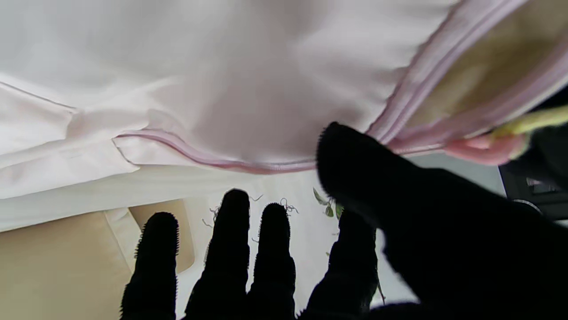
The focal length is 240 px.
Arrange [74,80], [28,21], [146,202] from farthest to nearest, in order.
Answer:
[146,202] → [74,80] → [28,21]

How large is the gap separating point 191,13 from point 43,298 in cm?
33.5

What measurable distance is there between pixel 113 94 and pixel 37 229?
22.4 cm

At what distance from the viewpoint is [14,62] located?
122 mm

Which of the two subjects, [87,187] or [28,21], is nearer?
[28,21]

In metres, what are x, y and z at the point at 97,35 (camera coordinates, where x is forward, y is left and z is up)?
(0.118, 0.087, 0.061)

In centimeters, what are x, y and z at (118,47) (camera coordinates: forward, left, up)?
(13.0, 8.4, 6.0)

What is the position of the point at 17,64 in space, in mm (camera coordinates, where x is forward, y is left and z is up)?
(124, 134, 49)

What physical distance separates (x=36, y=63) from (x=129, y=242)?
0.903ft

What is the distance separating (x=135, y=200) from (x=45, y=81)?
24.5 cm

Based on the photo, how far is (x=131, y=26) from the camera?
11.9 cm

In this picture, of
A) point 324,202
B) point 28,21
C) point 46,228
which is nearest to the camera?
point 28,21

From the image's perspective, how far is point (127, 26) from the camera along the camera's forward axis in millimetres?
118

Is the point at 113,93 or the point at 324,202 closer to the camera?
the point at 113,93

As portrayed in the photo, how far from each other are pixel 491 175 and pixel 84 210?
1.29 m

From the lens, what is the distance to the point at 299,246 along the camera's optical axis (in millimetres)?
652

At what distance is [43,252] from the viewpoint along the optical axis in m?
0.27

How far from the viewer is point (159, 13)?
11.5 centimetres

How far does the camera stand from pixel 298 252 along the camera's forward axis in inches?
25.28

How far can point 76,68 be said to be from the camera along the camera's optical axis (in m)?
0.14

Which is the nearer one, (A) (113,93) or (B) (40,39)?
(B) (40,39)

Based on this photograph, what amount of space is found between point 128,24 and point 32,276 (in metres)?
0.30

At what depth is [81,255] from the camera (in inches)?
11.52
